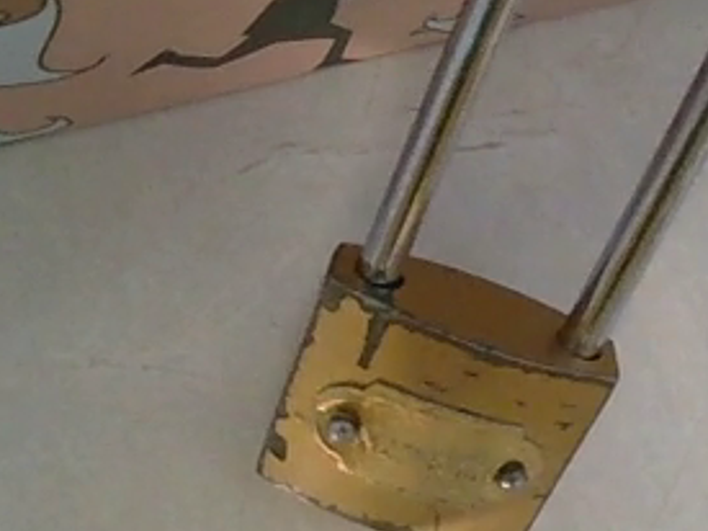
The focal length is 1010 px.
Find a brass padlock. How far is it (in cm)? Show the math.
Pixel: (438, 405)
Edges: (429, 92), (671, 212)
Size in pixels = √((671 − 429)² + (212 − 92)²) = 270 px
True size ≈ 2.4 cm
Depth = focal length × true size / size in pixels = 1010 × 2.4 / 270 = 9.0 cm
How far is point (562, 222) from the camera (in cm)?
12.6
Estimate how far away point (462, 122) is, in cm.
8.7
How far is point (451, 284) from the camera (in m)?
0.097
